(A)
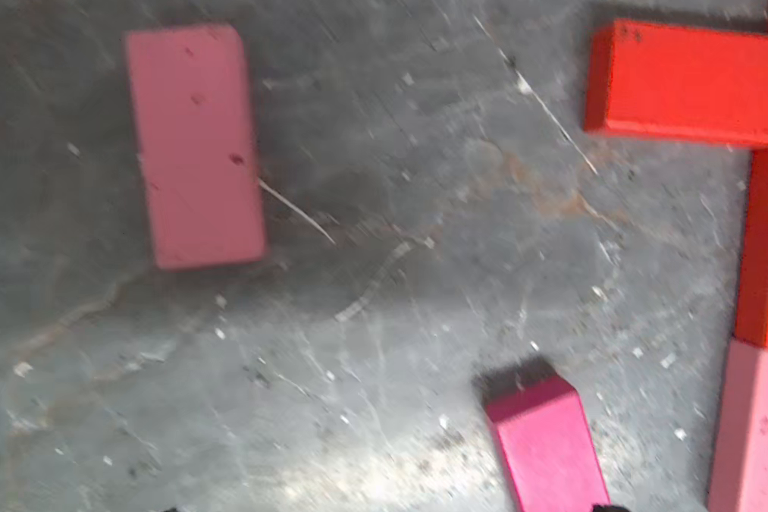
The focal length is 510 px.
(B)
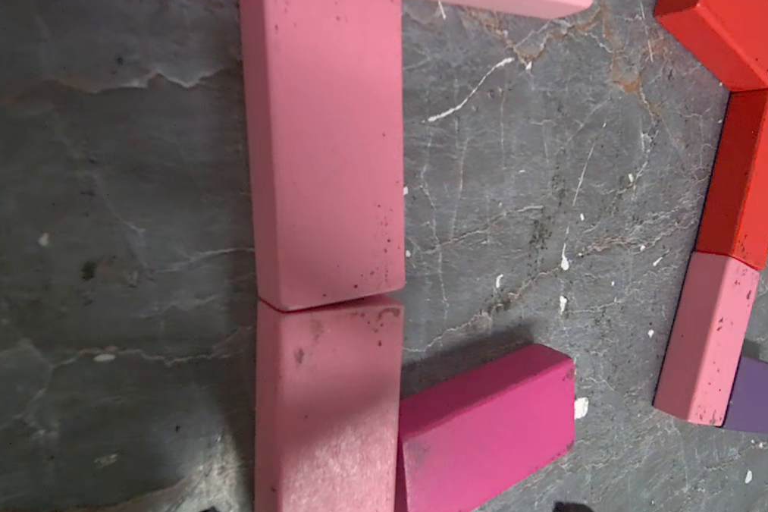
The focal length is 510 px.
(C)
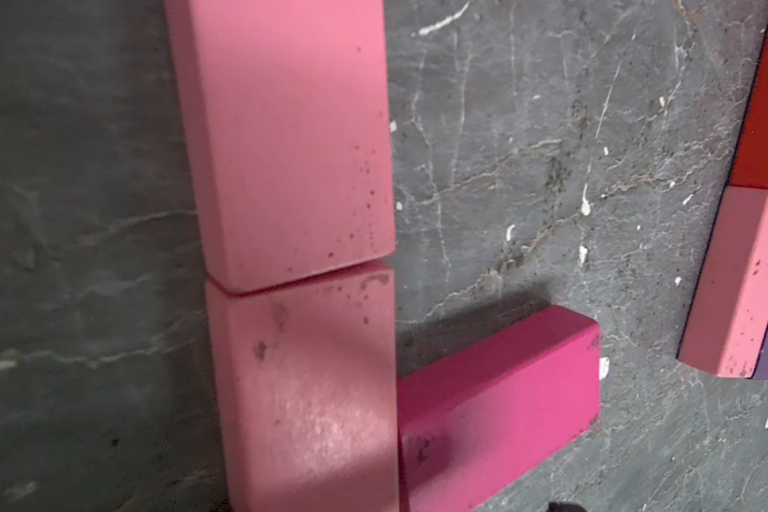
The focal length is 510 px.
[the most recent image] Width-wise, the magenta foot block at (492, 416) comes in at 33 millimetres.
